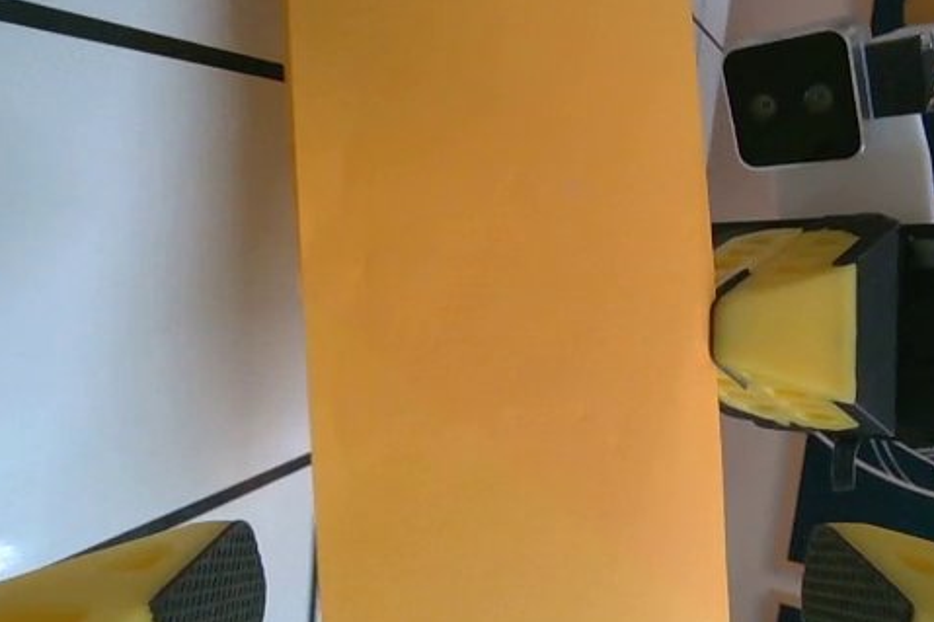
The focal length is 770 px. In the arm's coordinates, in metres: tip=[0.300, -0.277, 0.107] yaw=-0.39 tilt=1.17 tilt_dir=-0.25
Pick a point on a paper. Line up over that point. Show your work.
Paper: pixel (505, 254)
Going straight down, the gripper lands at: (3, 404)
Gap right in the picture ≈ 0.065 m
Gap up in the picture ≈ 0.016 m
Picture right, in the arm's axes = (cos(yaw), sin(yaw)) = (cos(-0.39), sin(-0.39)) = (0.925, -0.380)
Picture up, in the arm's axes = (-sin(yaw), cos(yaw)) = (0.380, 0.925)
Move = gap right · picture right + gap up · picture up = 0.065 · (0.925, -0.380) + 0.016 · (0.380, 0.925) = (0.066, -0.010) m
New position = tip + move = (0.300, -0.277) + (0.066, -0.010) = (0.366, -0.287) m
Distance to move = √(0.066² + (-0.010)²) = 0.067 m
Lined up to begin with (within 0.02 m)? 0.067 ≥ 0.02, so no
